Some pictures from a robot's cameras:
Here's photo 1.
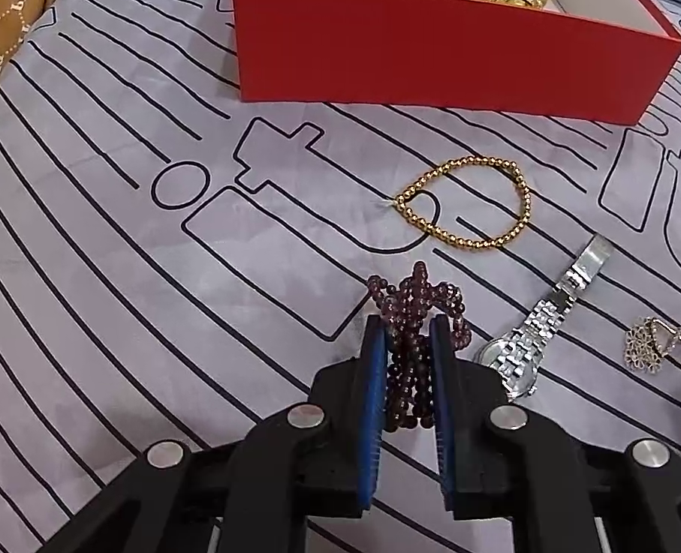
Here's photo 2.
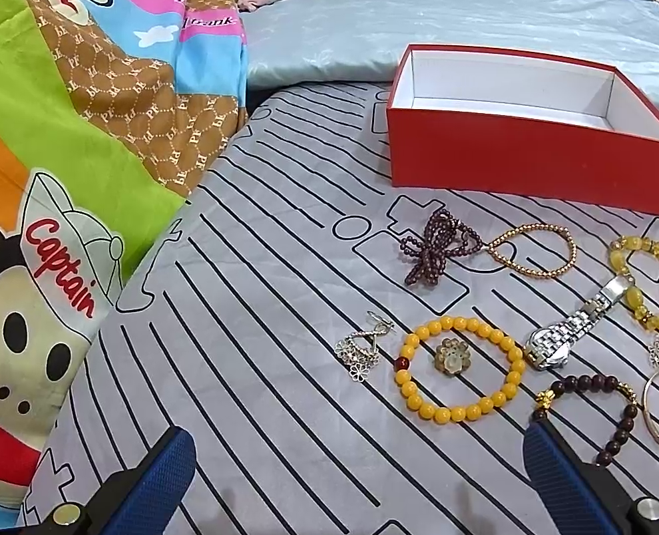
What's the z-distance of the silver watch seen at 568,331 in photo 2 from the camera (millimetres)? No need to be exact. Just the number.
195
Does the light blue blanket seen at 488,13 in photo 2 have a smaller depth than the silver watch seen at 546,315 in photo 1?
no
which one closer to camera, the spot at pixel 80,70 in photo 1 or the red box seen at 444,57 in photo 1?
red box seen at 444,57 in photo 1
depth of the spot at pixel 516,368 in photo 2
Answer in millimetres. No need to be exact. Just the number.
187
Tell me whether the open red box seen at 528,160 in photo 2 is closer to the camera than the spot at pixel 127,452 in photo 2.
no
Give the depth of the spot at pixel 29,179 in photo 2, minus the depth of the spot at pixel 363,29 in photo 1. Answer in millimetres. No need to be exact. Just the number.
48
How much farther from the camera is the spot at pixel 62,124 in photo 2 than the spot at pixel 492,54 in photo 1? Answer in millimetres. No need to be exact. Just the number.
91
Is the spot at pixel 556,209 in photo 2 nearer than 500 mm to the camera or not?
yes
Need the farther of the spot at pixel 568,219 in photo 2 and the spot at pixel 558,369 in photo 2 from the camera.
spot at pixel 568,219 in photo 2
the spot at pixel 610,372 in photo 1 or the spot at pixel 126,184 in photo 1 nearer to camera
spot at pixel 610,372 in photo 1
